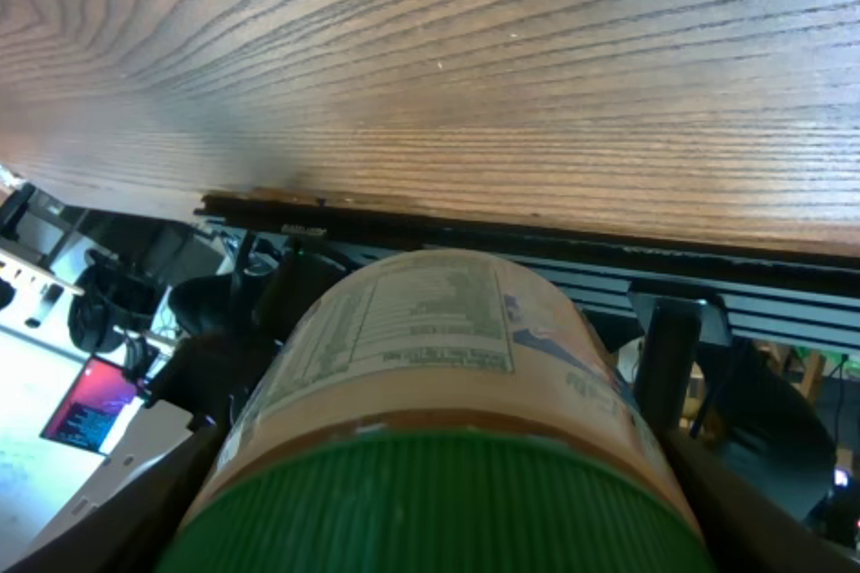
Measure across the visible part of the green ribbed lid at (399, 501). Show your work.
True span ≈ 5.1 cm
Endpoints: (214, 501), (658, 501)
Span in pixels = 658 − 214 = 444 px
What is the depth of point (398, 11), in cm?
22.1
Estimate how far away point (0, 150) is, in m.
0.667
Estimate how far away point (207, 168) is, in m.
0.452
